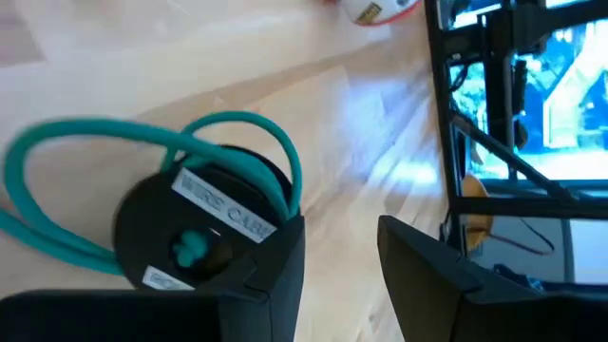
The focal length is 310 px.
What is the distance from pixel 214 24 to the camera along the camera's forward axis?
17.9 centimetres

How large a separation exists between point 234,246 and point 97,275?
6.3cm

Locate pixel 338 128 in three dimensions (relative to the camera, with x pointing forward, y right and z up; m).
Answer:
(0.299, 0.031, 0.044)

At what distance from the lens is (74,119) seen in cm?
12.2

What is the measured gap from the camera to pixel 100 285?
0.13m

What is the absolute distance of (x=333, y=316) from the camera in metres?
0.29

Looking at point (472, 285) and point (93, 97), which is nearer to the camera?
point (472, 285)

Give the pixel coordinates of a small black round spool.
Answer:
(205, 233)

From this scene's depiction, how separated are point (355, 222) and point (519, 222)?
1.49m

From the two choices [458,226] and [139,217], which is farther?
[458,226]

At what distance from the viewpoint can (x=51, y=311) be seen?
0.04 metres

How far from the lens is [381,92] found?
1.281 feet

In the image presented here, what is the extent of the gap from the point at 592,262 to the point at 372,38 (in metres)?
1.60

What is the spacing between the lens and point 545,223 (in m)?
1.41

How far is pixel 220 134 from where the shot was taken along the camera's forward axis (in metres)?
0.18

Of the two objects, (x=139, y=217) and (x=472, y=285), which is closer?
(x=472, y=285)

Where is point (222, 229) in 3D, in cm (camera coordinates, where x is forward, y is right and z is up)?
(11.6, -3.2, -2.1)

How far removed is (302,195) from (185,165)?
0.475ft
